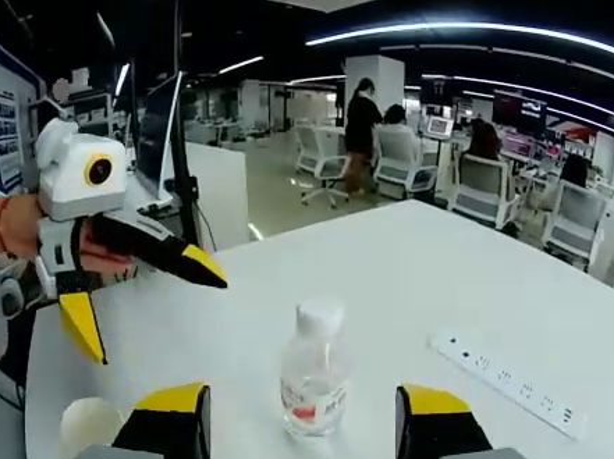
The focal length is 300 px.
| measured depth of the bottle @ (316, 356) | 0.20 m |
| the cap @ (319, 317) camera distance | 0.19 m |
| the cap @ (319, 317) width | 0.03 m |
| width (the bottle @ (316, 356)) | 0.05 m |
